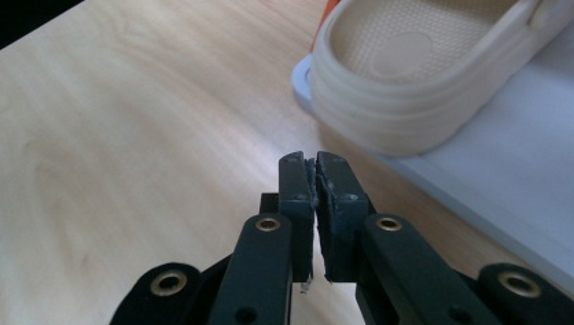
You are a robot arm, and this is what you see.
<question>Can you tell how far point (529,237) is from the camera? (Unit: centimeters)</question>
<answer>13.4</answer>
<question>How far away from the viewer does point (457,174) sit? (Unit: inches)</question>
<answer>6.1</answer>
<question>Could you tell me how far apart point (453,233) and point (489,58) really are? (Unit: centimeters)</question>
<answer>8.4</answer>
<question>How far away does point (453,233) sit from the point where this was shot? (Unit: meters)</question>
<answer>0.149</answer>
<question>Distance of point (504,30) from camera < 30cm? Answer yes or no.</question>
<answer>yes</answer>
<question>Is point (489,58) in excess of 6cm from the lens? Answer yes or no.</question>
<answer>yes</answer>
